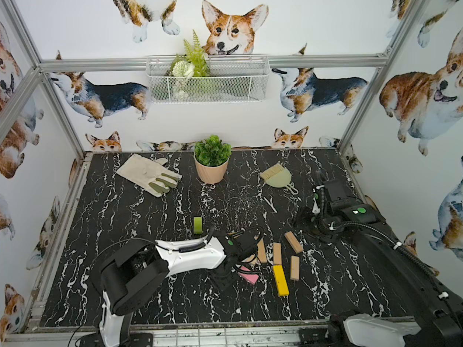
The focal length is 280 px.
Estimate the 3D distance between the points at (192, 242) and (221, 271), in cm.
22.0
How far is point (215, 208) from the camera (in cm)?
104.9
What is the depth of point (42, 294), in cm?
87.1
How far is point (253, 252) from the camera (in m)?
0.74
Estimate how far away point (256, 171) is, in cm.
117.0
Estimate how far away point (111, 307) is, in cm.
49.5
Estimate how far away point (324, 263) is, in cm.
91.0
